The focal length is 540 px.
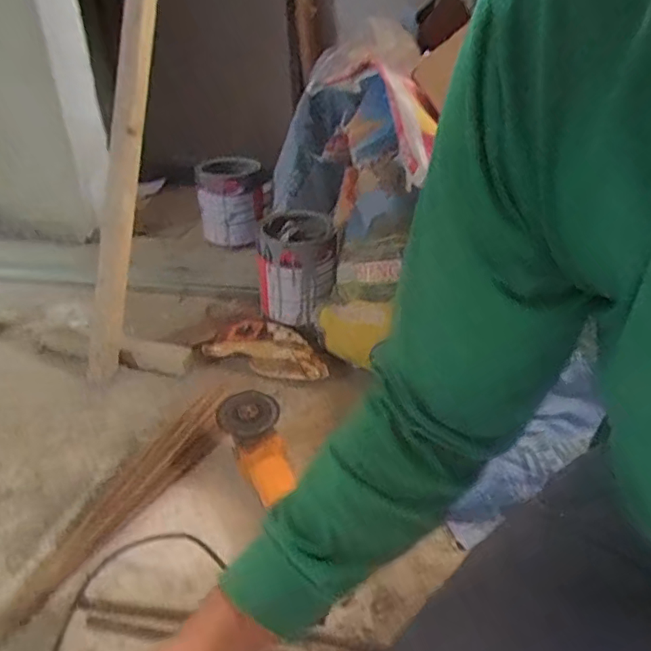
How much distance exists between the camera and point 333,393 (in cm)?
93.9

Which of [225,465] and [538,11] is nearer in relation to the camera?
[538,11]

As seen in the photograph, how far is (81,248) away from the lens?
54.00 inches

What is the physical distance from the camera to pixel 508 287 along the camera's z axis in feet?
0.89

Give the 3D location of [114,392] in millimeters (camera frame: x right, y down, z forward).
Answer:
(-361, 115, 927)

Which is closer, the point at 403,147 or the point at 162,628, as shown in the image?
the point at 162,628

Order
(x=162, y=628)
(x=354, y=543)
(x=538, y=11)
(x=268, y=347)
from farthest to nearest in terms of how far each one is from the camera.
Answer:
1. (x=268, y=347)
2. (x=162, y=628)
3. (x=354, y=543)
4. (x=538, y=11)

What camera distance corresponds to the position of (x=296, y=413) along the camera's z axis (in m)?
0.92

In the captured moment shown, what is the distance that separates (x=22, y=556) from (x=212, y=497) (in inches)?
9.56

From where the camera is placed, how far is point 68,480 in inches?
29.88

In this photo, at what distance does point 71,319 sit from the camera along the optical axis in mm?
1128

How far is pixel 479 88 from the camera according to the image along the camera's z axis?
0.24 metres

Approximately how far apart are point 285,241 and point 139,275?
377 mm

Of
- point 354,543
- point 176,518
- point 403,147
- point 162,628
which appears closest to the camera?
point 354,543

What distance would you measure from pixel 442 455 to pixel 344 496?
0.08 metres

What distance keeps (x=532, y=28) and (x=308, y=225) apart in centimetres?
90.1

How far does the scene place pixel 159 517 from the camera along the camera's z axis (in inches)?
28.89

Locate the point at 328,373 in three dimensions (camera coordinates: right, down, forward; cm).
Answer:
(0.5, 8.5, 95.9)

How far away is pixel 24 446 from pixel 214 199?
743mm

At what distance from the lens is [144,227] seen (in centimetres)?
144.7

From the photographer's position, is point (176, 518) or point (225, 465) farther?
point (225, 465)

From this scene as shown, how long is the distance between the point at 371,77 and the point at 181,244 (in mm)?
642

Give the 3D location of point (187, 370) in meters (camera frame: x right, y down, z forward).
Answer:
(-0.252, 0.082, 0.986)
